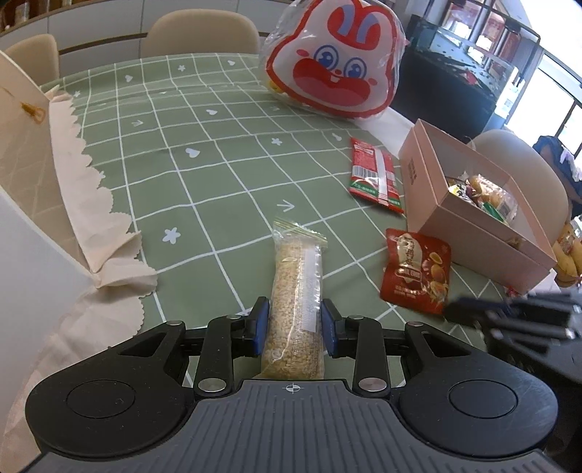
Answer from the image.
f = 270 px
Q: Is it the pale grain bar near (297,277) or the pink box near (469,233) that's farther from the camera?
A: The pink box.
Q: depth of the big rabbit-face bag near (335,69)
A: 33.4 centimeters.
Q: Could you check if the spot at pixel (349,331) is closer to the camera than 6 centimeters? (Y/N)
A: N.
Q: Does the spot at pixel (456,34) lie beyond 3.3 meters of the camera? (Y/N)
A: N.
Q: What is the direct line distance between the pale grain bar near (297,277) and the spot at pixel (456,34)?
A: 258.3 centimeters.
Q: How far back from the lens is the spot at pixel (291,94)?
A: 36.3 centimeters.
